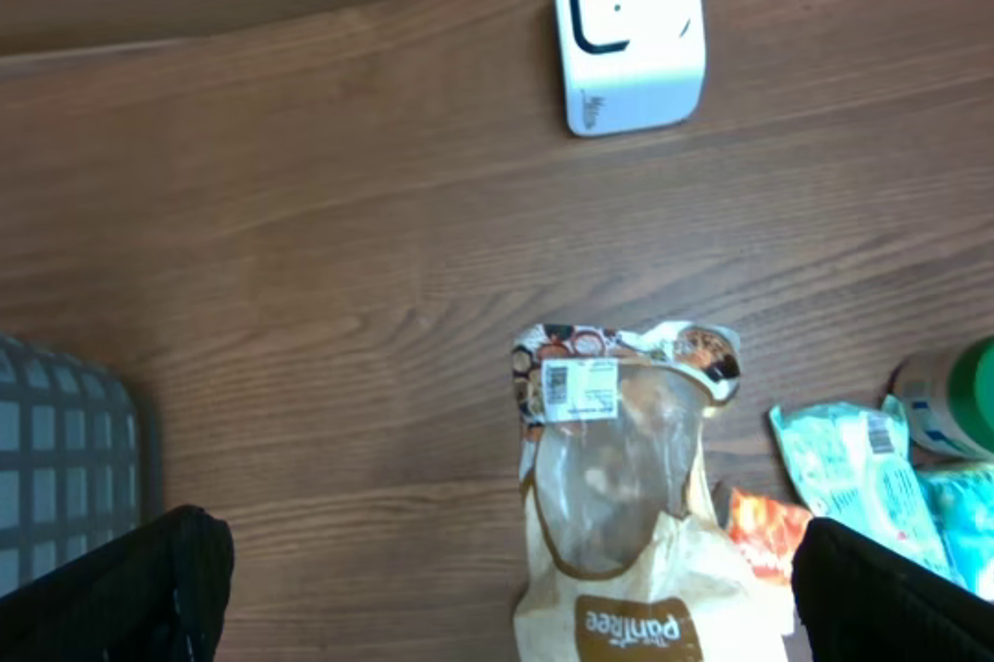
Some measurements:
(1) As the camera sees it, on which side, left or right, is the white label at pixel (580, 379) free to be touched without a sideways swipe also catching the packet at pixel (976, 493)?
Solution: Left
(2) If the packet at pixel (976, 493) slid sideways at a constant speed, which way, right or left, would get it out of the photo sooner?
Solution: Right
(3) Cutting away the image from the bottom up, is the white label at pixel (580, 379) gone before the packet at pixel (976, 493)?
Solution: No
